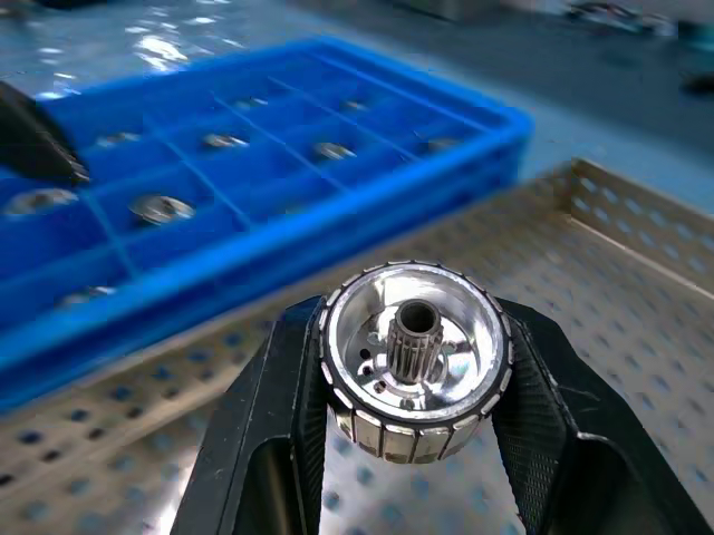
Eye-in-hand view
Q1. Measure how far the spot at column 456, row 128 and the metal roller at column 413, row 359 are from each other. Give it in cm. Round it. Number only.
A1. 26

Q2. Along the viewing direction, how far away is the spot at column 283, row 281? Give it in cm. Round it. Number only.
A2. 19

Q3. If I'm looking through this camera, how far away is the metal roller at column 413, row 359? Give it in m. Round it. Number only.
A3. 0.07

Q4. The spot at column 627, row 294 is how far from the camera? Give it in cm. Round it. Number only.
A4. 24

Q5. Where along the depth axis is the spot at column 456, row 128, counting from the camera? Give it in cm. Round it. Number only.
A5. 30

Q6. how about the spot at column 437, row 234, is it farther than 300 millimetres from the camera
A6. No

